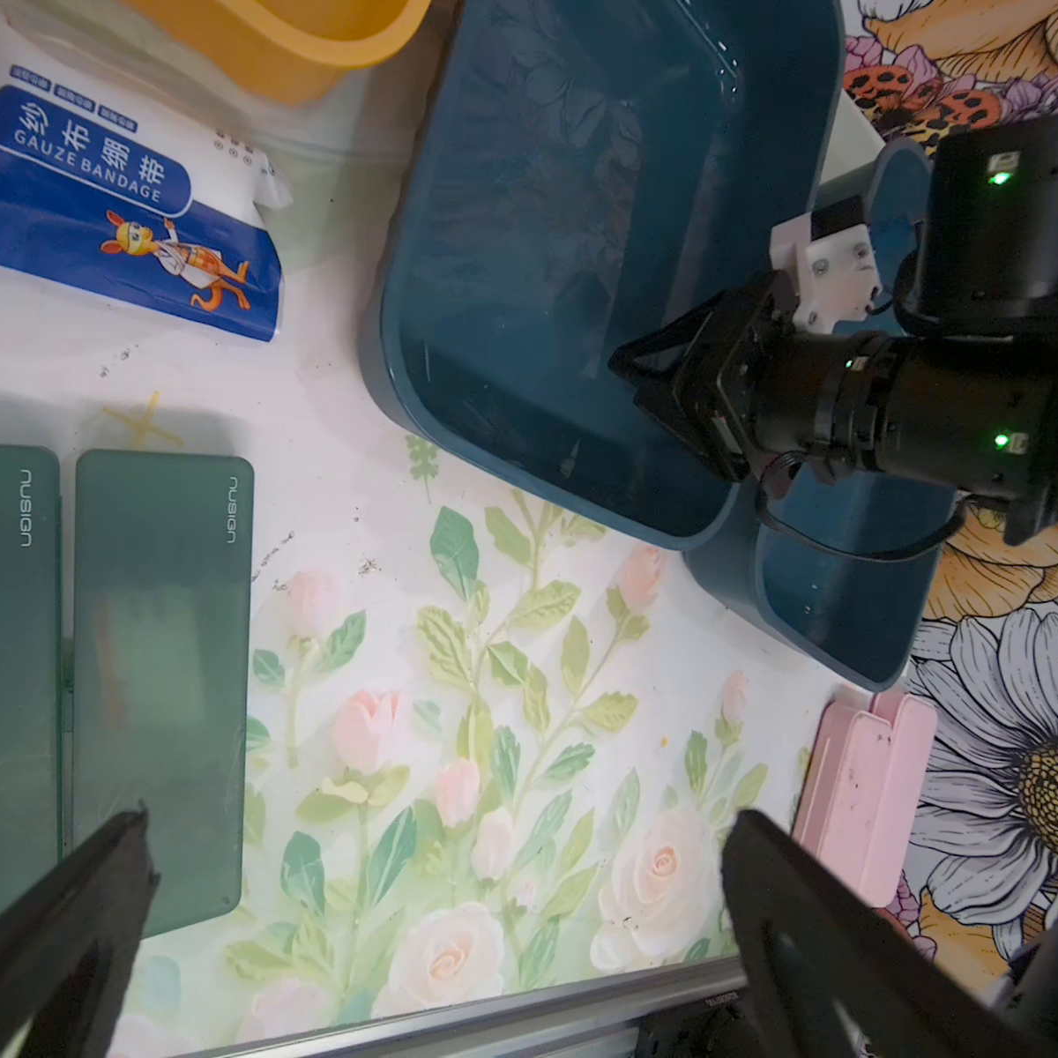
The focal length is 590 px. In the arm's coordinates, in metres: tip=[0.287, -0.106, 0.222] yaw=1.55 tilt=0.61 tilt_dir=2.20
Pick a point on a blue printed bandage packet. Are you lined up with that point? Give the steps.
Blue printed bandage packet: at (18, 163)
Spot straight below the gripper: (234, 589)
Error right in the image ≈ -0.066 m
Error up in the image ≈ 0.149 m
Image right, in the arm's axes = (cos(yaw), sin(yaw)) = (cos(1.55), sin(1.55)) = (0.021, 1.000)
Image up, in the arm's axes = (-sin(yaw), cos(yaw)) = (-1.000, 0.021)
Move = error right × image right + error up × image up = -0.066 × (0.021, 1.000) + 0.149 × (-1.000, 0.021) = (-0.150, -0.063) m
New position = tip + move = (0.287, -0.106) + (-0.150, -0.063) = (0.137, -0.169) m
Distance to move = √((-0.150)² + (-0.063)²) = 0.163 m
Lined up (within 0.02 m)? 0.163 ≥ 0.02, so no
